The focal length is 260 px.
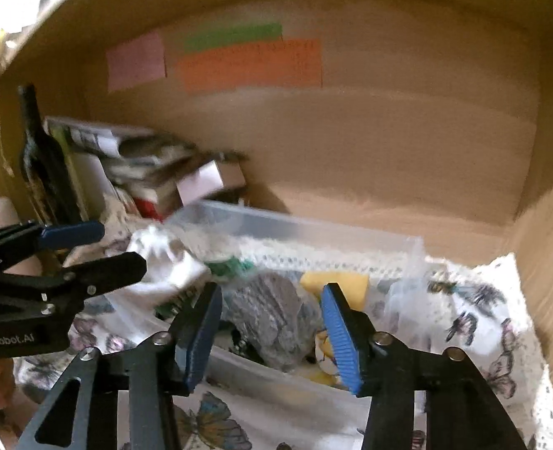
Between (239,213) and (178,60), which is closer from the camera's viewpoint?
(239,213)

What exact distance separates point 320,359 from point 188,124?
36.4 centimetres

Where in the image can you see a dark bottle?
[42, 151]

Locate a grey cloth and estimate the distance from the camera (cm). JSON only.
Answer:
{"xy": [273, 317], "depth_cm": 15.4}

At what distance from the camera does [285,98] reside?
0.995ft

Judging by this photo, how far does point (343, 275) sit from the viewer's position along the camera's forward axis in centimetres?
23.4

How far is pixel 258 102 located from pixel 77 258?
0.33 m

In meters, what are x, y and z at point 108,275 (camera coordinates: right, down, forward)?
(-0.086, 0.026, 0.109)

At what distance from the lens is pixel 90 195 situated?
32.2 cm

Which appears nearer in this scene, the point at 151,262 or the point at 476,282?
the point at 151,262

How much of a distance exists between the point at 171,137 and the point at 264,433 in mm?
406

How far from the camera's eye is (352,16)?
0.710 feet

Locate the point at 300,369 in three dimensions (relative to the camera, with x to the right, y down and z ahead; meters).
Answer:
(0.016, 0.092, 0.145)

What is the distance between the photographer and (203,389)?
0.16 metres

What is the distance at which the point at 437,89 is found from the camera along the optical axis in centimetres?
23.2

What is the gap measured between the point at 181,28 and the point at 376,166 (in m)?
0.34

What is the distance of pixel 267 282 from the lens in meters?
0.18

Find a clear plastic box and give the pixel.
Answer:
(302, 226)

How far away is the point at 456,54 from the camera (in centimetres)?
19.7

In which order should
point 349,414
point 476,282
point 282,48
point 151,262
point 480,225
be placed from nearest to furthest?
point 349,414 < point 151,262 < point 476,282 < point 282,48 < point 480,225

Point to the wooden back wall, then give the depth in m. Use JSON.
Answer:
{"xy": [401, 139], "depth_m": 0.283}
